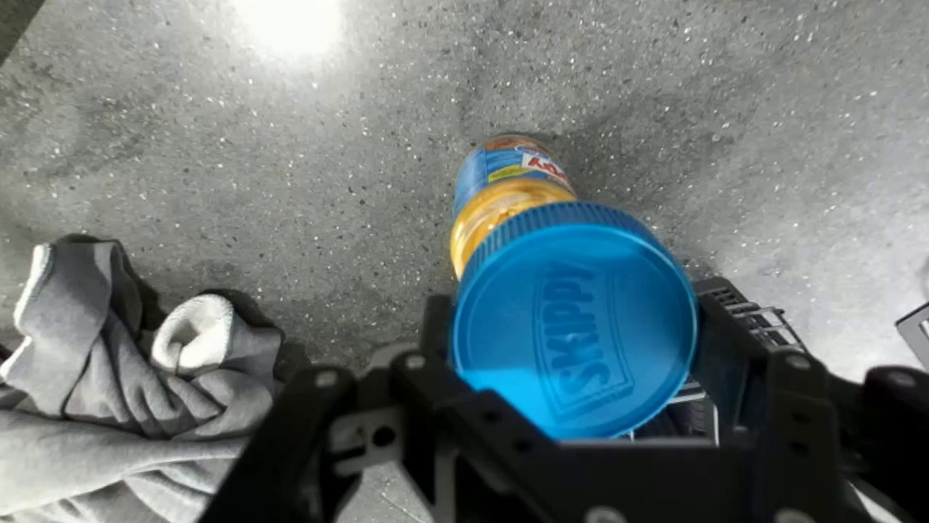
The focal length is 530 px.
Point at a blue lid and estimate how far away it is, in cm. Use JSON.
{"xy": [575, 327], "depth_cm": 15.9}
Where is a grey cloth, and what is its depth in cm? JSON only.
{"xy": [131, 416], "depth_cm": 36.1}
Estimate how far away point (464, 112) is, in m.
0.341
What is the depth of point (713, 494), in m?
0.085
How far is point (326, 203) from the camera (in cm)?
36.8
